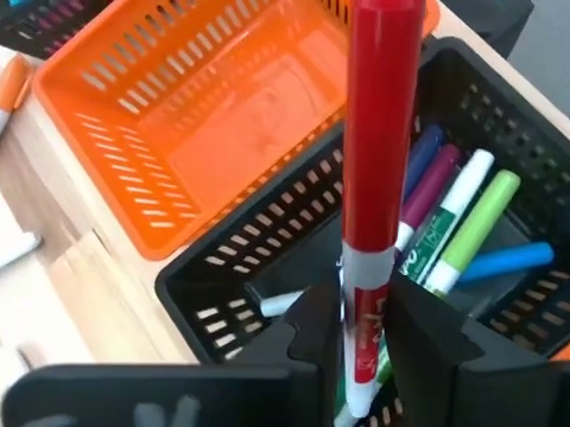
Tell me the distance from the viewpoint to the red-capped marker seen at 384,131.
Options: 8.5cm | 4.2cm | 6.0cm
-> 6.0cm
please estimate depth for the surface at 274,224
Options: 10.2cm | 16.9cm
-> 16.9cm
Camera-to-surface at 74,69 range?
Options: 19.3cm | 31.6cm
-> 19.3cm
depth of the surface at 113,307
Options: 22.3cm | 43.8cm
-> 22.3cm
Which one is closer up, the surface at 270,222 or the surface at 158,126?
Options: the surface at 270,222 | the surface at 158,126
-> the surface at 270,222
Would the surface at 418,316 be farther from the viewpoint than the surface at 264,215?
Options: No | Yes
-> No
What's the distance between the red-capped marker seen at 384,131 and the surface at 264,215?
Options: 7.1cm | 10.4cm
-> 10.4cm
